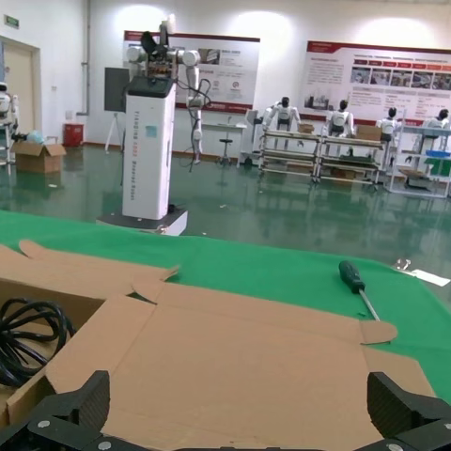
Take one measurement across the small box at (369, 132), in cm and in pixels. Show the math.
Real span ≈ 37.0 cm
Edge pixels: (357, 131), (381, 134)
Span in pixels = sqrt((381 - 357)^2 + (134 - 131)^2) = 24 px
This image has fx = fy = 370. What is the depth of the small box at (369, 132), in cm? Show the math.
Distance = focal length * real span / span in pixels = 370 * 37.0 / 24 = 570.4 cm
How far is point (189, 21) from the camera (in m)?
6.352
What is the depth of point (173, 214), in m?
2.766
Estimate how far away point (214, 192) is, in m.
4.843
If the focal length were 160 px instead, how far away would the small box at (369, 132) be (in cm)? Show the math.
Distance = focal length * real span / span in pixels = 160 * 37.0 / 24 = 246.7 cm
